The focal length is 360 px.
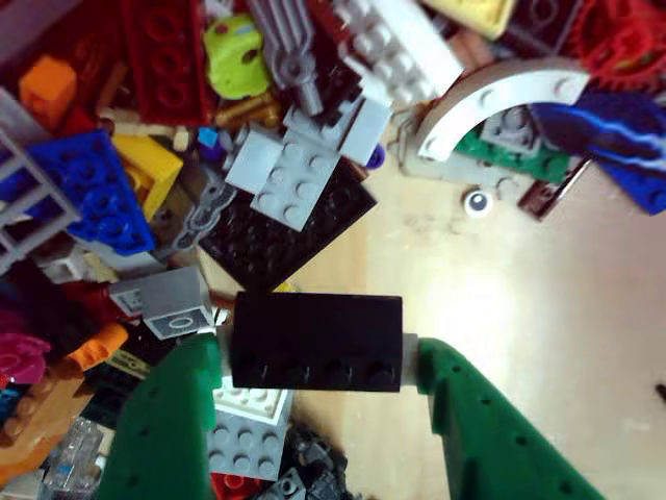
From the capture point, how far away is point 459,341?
8.16 inches

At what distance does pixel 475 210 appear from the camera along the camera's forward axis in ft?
0.59

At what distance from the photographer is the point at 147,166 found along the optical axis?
0.13 meters

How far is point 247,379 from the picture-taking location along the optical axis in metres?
0.12
